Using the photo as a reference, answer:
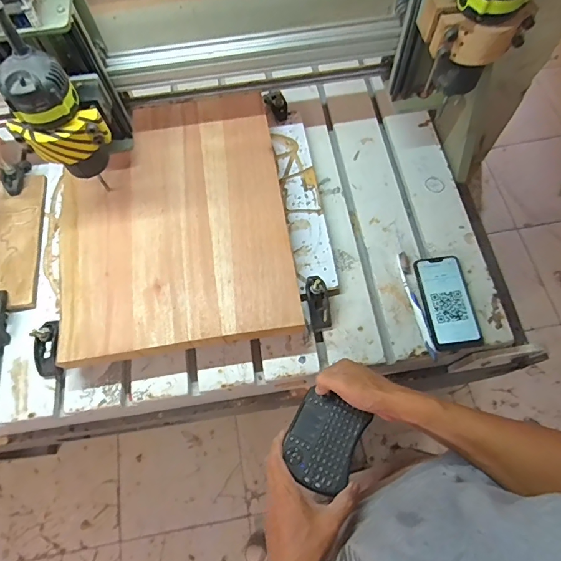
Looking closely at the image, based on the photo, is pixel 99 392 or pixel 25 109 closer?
pixel 25 109

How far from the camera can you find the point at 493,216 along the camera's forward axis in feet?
5.331

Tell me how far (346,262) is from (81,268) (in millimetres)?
431

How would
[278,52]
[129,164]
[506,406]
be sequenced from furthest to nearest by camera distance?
[506,406] > [129,164] > [278,52]

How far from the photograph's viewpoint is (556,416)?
51.66 inches

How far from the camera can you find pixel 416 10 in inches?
21.50

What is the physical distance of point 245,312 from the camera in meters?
0.605

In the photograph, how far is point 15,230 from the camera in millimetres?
719

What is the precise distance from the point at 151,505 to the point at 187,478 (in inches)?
5.21

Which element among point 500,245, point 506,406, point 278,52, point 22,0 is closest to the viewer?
point 22,0

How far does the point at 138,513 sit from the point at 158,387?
2.921 feet

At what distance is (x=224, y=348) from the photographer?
2.134ft

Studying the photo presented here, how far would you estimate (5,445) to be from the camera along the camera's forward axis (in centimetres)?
75.2

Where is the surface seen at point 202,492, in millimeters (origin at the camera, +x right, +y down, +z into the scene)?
(-250, 675, 1292)

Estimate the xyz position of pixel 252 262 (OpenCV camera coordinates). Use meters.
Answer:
(-0.044, -0.028, 0.636)

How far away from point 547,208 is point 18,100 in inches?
67.90

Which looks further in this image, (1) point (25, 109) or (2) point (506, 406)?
(2) point (506, 406)

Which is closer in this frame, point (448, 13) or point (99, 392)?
point (448, 13)

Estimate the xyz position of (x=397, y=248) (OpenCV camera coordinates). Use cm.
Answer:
(20.5, -5.6, 70.8)

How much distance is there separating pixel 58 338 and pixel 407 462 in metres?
0.622

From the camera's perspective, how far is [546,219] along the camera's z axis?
60.73 inches

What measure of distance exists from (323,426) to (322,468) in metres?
0.053

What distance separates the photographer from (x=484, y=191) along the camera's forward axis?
1.654 metres
